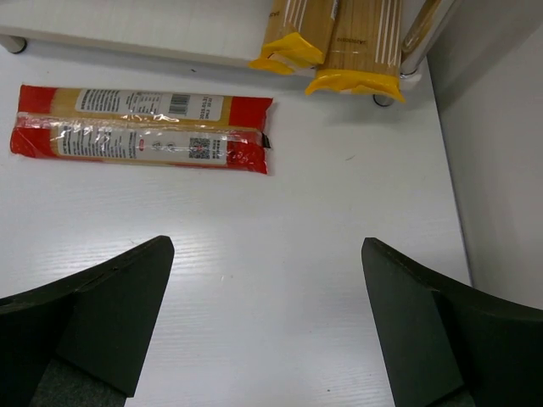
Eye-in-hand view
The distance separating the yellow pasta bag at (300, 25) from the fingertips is 8 in.
